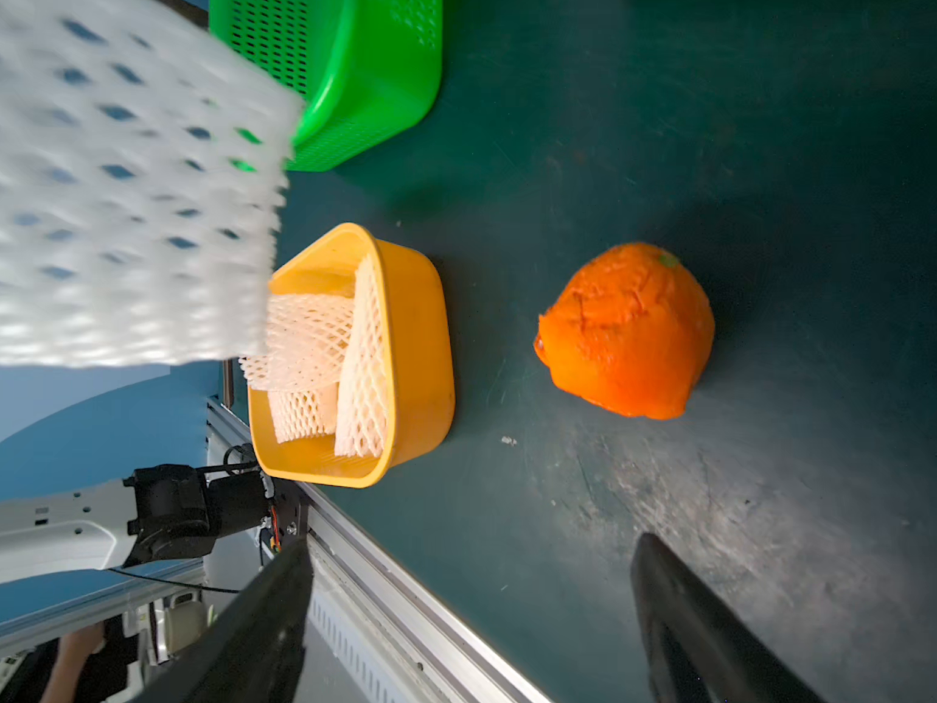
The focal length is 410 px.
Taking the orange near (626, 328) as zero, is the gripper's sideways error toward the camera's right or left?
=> left
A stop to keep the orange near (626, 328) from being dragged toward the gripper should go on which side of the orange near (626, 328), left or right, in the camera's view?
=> left
